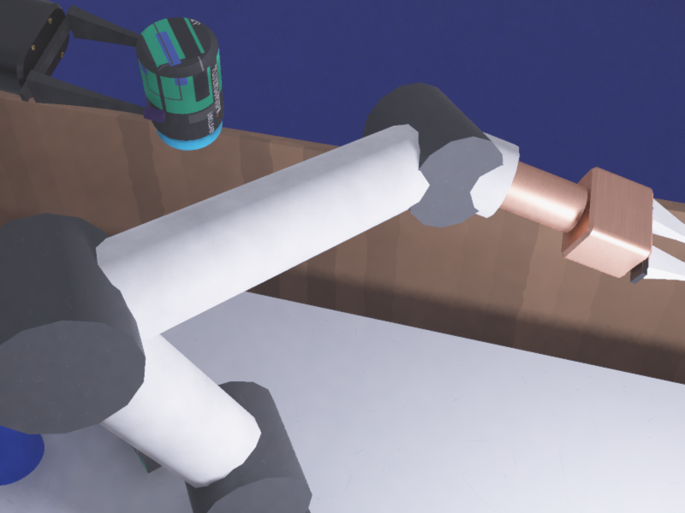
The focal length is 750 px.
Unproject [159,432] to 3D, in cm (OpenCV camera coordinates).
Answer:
(-12.4, 11.9, 50.7)

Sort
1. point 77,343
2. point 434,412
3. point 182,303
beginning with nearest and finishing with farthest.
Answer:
point 77,343, point 182,303, point 434,412

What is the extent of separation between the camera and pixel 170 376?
0.500 meters

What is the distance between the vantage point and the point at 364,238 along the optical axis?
111.0 cm

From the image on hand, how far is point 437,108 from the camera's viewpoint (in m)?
0.652

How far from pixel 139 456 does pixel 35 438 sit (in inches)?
4.25

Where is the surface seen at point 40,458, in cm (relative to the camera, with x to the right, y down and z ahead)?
(-32.1, 21.5, 79.4)

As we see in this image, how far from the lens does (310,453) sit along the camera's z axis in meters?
0.805

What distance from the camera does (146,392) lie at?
1.586 feet

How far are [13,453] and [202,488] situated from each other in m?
0.286

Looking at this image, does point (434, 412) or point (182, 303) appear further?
point (434, 412)

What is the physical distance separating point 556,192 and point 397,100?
0.165 metres

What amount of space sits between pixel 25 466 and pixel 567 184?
61.0cm

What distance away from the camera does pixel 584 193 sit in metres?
0.676

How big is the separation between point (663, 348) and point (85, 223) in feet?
2.910

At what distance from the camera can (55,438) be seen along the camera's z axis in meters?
0.817

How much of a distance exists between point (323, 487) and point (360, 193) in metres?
0.351

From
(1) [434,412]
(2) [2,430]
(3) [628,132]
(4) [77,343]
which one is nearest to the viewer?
(4) [77,343]

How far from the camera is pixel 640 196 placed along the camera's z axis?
689mm

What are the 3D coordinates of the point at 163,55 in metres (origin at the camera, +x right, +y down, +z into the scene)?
(-0.148, -0.167, 0.618)

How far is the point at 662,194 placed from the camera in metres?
2.274

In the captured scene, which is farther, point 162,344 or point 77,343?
point 162,344

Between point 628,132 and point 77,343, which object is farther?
point 628,132
